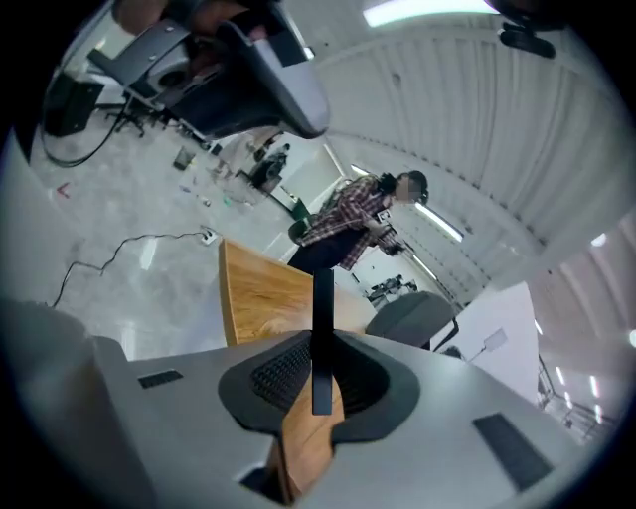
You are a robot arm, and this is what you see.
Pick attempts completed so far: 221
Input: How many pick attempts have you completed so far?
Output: 221 pick attempts
Input: Could you figure out which of the table seen at column 263, row 288 and the surface at column 457, row 207 is farther away?
Output: surface at column 457, row 207
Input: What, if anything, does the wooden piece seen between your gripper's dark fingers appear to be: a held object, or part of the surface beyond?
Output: Unclear; a wood-coloured surface shows there
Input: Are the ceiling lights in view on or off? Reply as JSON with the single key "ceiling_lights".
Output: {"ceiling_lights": "on"}
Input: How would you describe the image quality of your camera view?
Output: It is a bright but slightly soft fisheye view with strong distortion and dark corners.
